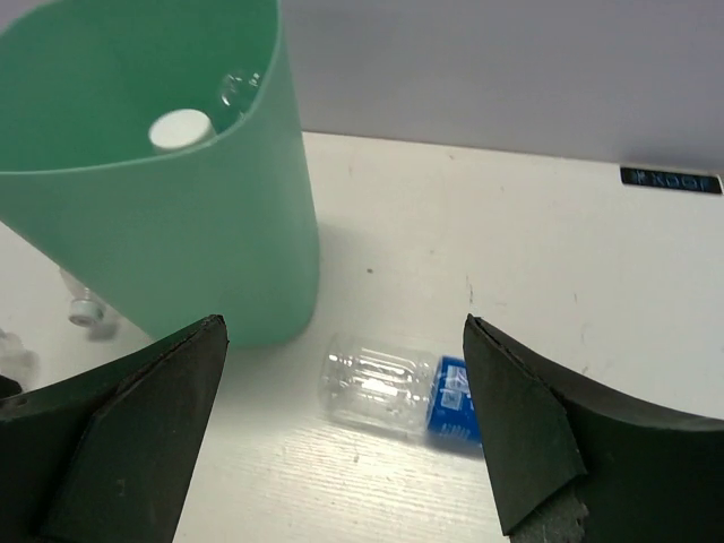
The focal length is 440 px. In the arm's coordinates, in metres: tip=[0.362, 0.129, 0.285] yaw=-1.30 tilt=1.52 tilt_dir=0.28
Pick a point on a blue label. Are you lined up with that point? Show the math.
Blue label: at (450, 419)
Spot straight below the gripper: (384, 488)
Error right in the image ≈ 0.056 m
Error up in the image ≈ 0.040 m
Image right, in the arm's axes = (cos(yaw), sin(yaw)) = (cos(-1.30), sin(-1.30)) = (0.267, -0.964)
Image up, in the arm's axes = (-sin(yaw), cos(yaw)) = (0.964, 0.267)
Move = error right × image right + error up × image up = 0.056 × (0.267, -0.964) + 0.040 × (0.964, 0.267) = (0.054, -0.043) m
Target = tip + move = (0.362, 0.129) + (0.054, -0.043) = (0.416, 0.086) m
Distance to move = √(0.054² + (-0.043)²) = 0.069 m
Lined up (within 0.02 m)? 0.069 ≥ 0.02, so no
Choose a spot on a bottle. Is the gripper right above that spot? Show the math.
Bottle: at (408, 393)
Spot straight below the gripper: (384, 488)
Error right in the image ≈ 0.025 m
Error up in the image ≈ 0.081 m
Image right, in the arm's axes = (cos(yaw), sin(yaw)) = (cos(-1.30), sin(-1.30)) = (0.267, -0.964)
Image up, in the arm's axes = (-sin(yaw), cos(yaw)) = (0.964, 0.267)
Move = error right × image right + error up × image up = 0.025 × (0.267, -0.964) + 0.081 × (0.964, 0.267) = (0.085, -0.002) m
Target = tip + move = (0.362, 0.129) + (0.085, -0.002) = (0.447, 0.127) m
Distance to move = √(0.085² + (-0.002)²) = 0.085 m
Lined up (within 0.02 m)? 0.085 ≥ 0.02, so no
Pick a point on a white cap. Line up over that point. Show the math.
White cap: at (179, 129)
Spot straight below the gripper: (384, 488)
Error right in the image ≈ -0.116 m
Error up in the image ≈ 0.167 m
Image right, in the arm's axes = (cos(yaw), sin(yaw)) = (cos(-1.30), sin(-1.30)) = (0.267, -0.964)
Image up, in the arm's axes = (-sin(yaw), cos(yaw)) = (0.964, 0.267)
Move = error right × image right + error up × image up = -0.116 × (0.267, -0.964) + 0.167 × (0.964, 0.267) = (0.130, 0.156) m
Target = tip + move = (0.362, 0.129) + (0.130, 0.156) = (0.492, 0.285) m
Distance to move = √(0.130² + 0.156²) = 0.203 m
Lined up already (within 0.02 m)? 0.203 ≥ 0.02, so no
